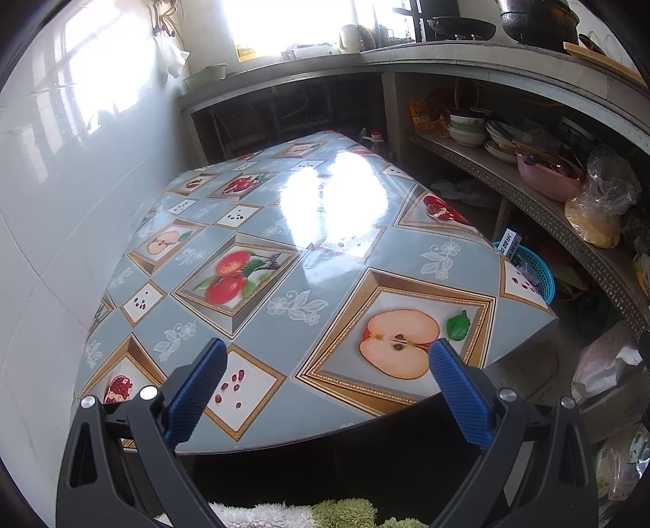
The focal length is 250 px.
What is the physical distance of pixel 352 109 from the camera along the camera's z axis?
1329 millimetres

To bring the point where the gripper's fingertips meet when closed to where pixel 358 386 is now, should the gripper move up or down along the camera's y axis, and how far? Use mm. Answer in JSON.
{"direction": "down", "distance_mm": 48}

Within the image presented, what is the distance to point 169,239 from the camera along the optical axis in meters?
0.381

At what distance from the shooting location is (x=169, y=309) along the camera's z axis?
0.842ft

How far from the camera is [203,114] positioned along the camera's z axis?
3.670 feet

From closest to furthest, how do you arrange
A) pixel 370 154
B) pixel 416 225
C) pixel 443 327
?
1. pixel 443 327
2. pixel 416 225
3. pixel 370 154

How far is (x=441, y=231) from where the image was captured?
26.9 cm

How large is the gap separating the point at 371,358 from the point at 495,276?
149 millimetres

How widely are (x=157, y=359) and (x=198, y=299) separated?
0.085 meters

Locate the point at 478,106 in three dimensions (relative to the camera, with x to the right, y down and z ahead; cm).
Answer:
(80.5, -87.9, 90.7)

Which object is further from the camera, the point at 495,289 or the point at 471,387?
the point at 495,289

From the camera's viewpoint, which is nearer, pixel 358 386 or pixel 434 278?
pixel 358 386

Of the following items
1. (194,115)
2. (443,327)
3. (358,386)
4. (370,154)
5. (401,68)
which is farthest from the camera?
(194,115)

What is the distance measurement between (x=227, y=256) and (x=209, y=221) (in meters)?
0.128

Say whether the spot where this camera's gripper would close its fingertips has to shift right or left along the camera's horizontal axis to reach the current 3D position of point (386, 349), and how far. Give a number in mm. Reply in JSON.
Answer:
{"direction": "right", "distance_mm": 49}

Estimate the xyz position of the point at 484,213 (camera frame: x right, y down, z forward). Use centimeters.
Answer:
(78.0, -29.4, 101.6)

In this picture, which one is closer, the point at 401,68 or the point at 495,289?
the point at 495,289

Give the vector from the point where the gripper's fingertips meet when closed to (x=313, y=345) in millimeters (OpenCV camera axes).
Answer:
(-9, 25, 70)

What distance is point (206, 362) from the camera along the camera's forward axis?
0.087m

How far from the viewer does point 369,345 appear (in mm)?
192

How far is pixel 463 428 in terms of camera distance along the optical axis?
66mm

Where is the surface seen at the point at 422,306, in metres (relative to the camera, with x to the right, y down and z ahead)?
(0.086, 0.029, 0.208)

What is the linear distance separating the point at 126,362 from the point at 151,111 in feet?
2.807

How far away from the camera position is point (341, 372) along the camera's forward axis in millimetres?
180

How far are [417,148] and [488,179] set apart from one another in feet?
1.800

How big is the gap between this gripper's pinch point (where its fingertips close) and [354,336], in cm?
7.6

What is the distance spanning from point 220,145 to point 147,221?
1236mm
